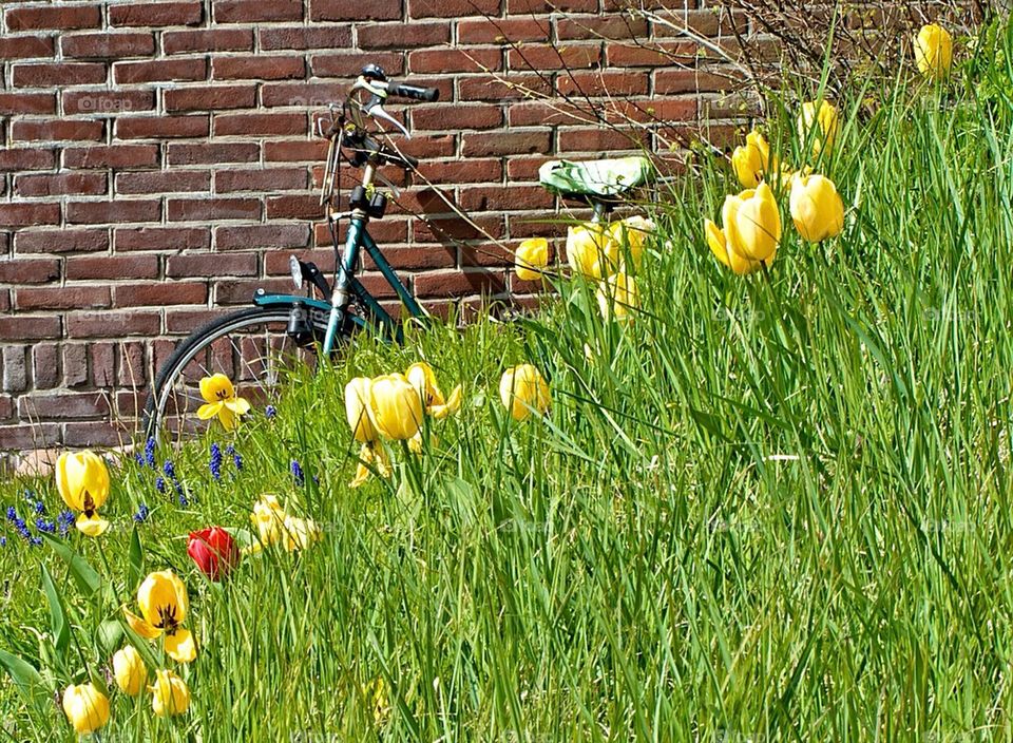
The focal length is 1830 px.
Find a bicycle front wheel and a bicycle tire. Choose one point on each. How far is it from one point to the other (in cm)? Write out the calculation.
Bicycle front wheel: pixel (234, 358), depth ≈ 427.7 cm
Bicycle tire: pixel (202, 344), depth ≈ 401.4 cm
Gap in the image plane ≈ 4.3 cm
Depth gap = 427.7 - 401.4 = 26.3 cm
Total distance = √(gap in the image plane² + depth gap²) = √(4.3² + 26.3²) = 26.6 cm
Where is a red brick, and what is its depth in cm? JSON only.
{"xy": [112, 156], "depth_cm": 422.1}
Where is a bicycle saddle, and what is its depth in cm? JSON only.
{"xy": [595, 177], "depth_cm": 381.1}
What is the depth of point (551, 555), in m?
2.120
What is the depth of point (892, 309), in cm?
236.2
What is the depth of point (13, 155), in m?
4.227
